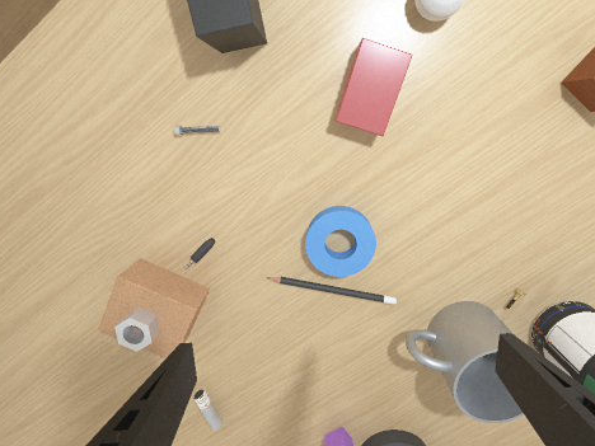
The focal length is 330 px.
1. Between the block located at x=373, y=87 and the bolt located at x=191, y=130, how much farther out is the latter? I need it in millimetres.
The gap is 42 mm.
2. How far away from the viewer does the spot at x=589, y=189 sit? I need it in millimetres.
Its depth is about 312 mm.
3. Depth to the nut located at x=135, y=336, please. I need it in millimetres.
About 336 mm from the camera.
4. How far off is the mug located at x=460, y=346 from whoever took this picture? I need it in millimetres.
Maybe 310 mm.
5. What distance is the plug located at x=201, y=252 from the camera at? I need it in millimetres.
The plug located at x=201, y=252 sits about 348 mm away.
